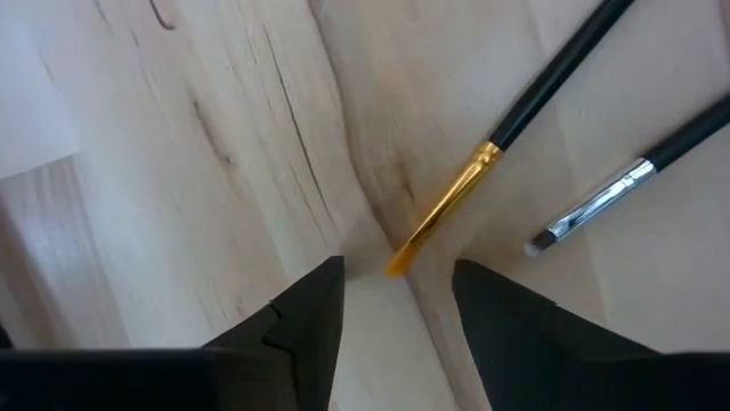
the silver-ferruled brush located at (605,198) / the gold-ferruled brush located at (491,150) distance: 34 millimetres
the gold-ferruled brush located at (491,150) observed depth: 97 millimetres
nearer of the point at (43,41) and the point at (237,332): The point at (237,332)
the silver-ferruled brush located at (605,198) depth (from camera): 98 millimetres
est. distance the point at (163,236) to the point at (370,122): 68 millimetres
lens-to-point at (163,236) distance: 106 millimetres
Distance (the point at (481,158), the point at (445,150)): 10 millimetres
the point at (481,158) distance from viewpoint: 98 millimetres
